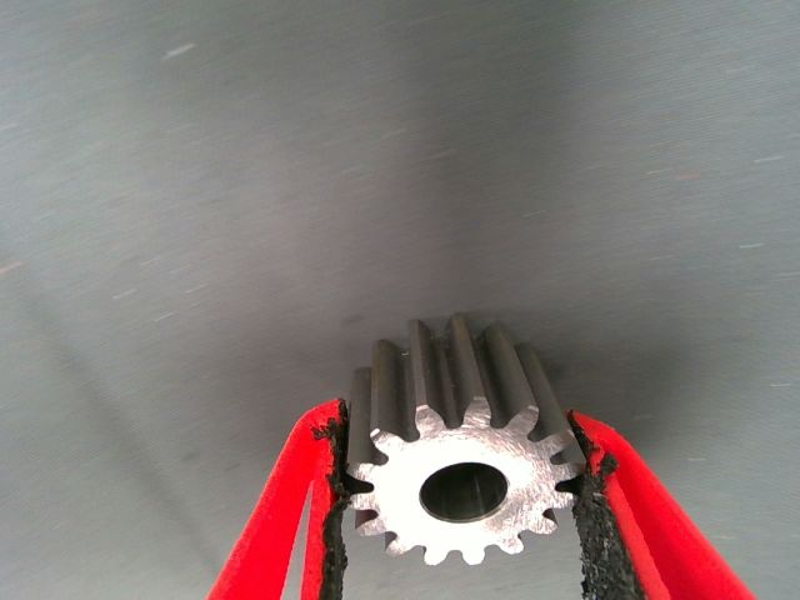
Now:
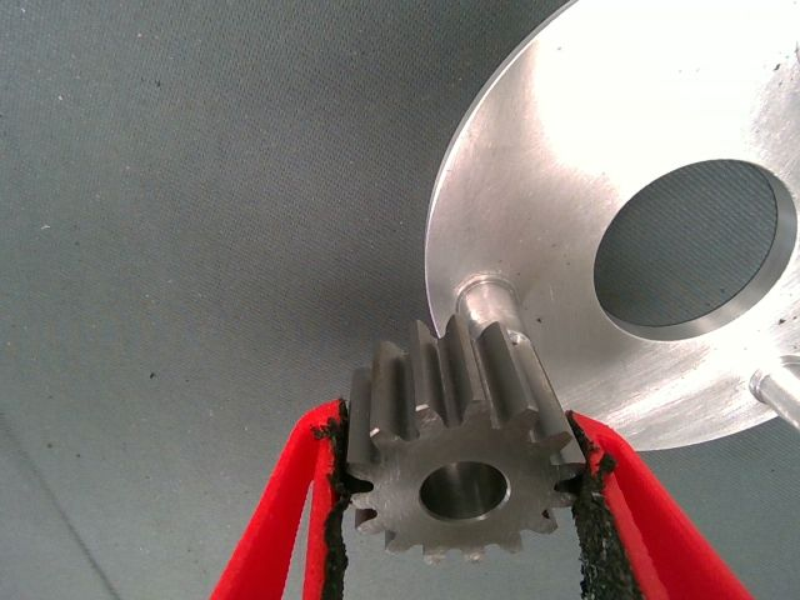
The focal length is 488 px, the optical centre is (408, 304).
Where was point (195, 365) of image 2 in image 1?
[398, 300]
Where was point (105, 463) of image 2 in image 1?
[254, 477]
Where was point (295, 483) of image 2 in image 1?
on the gripper
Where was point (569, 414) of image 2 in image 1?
on the gripper
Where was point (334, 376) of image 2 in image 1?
[615, 289]
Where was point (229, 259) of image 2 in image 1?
[471, 89]
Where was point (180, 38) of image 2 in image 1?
out of view
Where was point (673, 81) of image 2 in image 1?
out of view
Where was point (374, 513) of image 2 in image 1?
on the gripper
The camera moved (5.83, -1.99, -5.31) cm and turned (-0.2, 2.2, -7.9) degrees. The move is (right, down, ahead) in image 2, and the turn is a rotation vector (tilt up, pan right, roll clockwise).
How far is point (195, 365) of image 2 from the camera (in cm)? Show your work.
Same point in image 1: (398, 300)
Lens distortion: small
With the camera's turn undone = (398, 300) rotated by (0.2, -2.2, 7.9) degrees = (380, 296)
Parallax in x = 380 - 195 = 185 px
Pixels from centre = 380 - 408 = -28 px
Depth = (focal length · move right - pixels from centre · move ahead) / parallax = (488 · 5.83 - (-28) · (-5.31)) / 185 = (2845.04 - 148.68) / 185 = 2696.36 / 185 = 14.6 cm
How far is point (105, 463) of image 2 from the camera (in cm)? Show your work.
Same point in image 1: (254, 477)
Lens distortion: small
With the camera's turn undone = (254, 477) rotated by (0.2, -2.2, 7.9) degrees = (211, 453)
Parallax in x = 211 - 105 = 106 px
Pixels from centre = 211 - 408 = -197 px
Depth = (focal length · move right - pixels from centre · move ahead) / parallax = (488 · 5.83 - (-197) · (-5.31)) / 106 = (2845.04 - 1046.07) / 106 = 1798.97 / 106 = 17.0 cm
